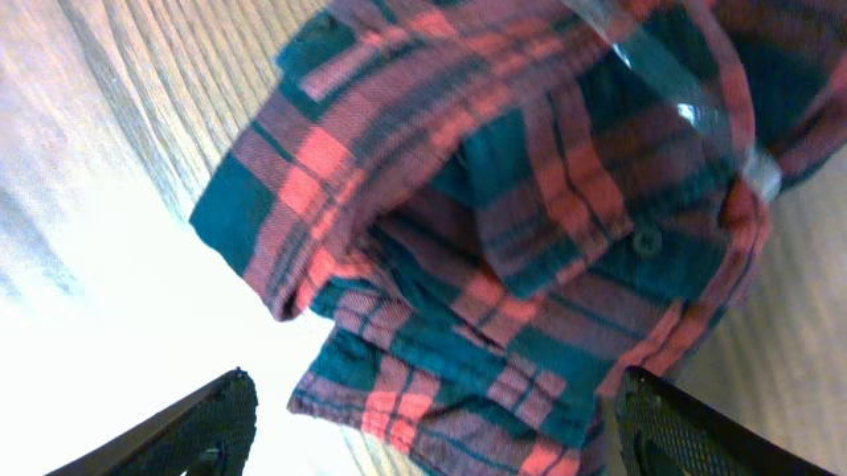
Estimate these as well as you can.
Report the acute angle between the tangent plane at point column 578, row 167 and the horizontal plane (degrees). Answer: 11°.
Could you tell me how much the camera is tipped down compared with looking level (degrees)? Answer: 81°.
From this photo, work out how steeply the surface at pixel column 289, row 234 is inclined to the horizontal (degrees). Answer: 32°.
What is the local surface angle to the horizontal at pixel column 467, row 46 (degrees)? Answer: 22°.
